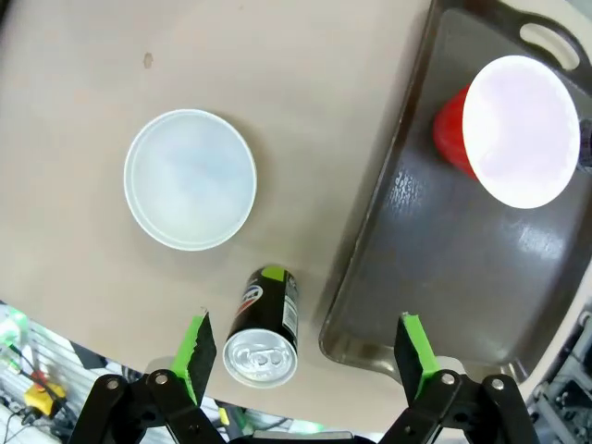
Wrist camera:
### Find the distance between the can located at 263,328 and the camera. [centimeters] Leave out the unit.
21.3

### What's the distance to the spot at 344,202 from the camera position, in centimeters? Leave out the unit.
30.2

### How far is the spot at 304,172 from me, looking through this camera, in centimeters? Leave out the unit.
29.6

### Not the pixel distance, the real one: how far is the can located at 263,328 from the spot at 397,396, in centimeters? Leave out the unit.
25.1

### If I'm looking through this camera, how far away is the spot at 444,295, in centimeters? Leave out the unit.
32.1

### If you stretched a string from the spot at 344,202 straight to the spot at 444,295, how long would it be, in centimeters? Leave out the unit.
14.5

